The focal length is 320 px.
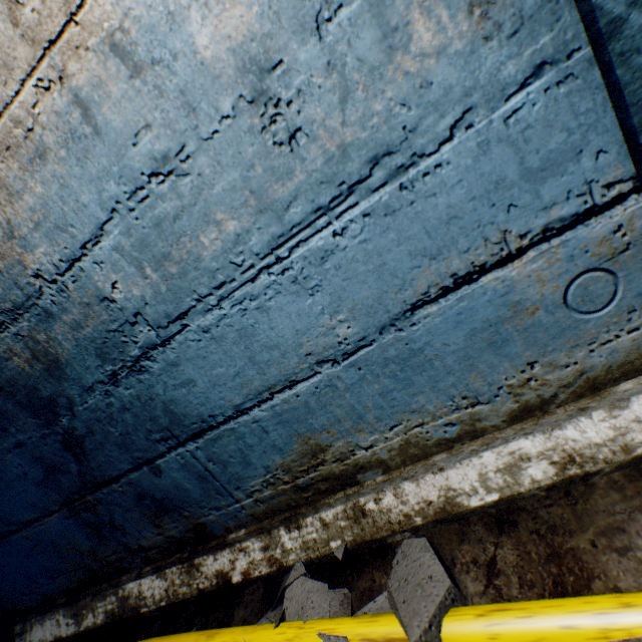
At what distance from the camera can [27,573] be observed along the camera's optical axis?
5.33 feet

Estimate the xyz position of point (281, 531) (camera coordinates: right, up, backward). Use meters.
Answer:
(-0.15, -0.79, -1.21)

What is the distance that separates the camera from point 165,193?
81 centimetres

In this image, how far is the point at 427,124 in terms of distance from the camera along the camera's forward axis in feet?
2.24

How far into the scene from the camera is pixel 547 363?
0.85 meters

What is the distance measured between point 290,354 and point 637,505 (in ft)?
3.03

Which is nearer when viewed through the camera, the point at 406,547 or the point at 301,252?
the point at 301,252

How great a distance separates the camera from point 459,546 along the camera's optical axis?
0.92 m

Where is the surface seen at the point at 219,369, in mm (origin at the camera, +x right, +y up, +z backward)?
(-315, -151, -993)

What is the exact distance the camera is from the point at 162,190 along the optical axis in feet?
2.64

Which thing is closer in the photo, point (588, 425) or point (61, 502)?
point (588, 425)

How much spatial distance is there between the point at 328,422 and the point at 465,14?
1.02 m

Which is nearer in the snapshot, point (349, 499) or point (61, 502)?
point (349, 499)

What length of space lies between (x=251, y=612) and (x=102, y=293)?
3.95ft

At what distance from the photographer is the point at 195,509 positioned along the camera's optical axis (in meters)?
1.26

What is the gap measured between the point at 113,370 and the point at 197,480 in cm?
51

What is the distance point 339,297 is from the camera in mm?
854

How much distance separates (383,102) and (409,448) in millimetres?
941

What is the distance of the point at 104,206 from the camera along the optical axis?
33.0 inches

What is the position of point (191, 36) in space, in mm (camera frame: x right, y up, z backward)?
(-273, 598, -675)

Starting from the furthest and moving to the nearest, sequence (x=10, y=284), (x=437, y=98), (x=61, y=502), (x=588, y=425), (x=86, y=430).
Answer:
(x=61, y=502) → (x=86, y=430) → (x=10, y=284) → (x=588, y=425) → (x=437, y=98)

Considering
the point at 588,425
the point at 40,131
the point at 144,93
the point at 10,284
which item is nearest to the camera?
the point at 144,93

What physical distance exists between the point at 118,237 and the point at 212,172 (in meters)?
0.33
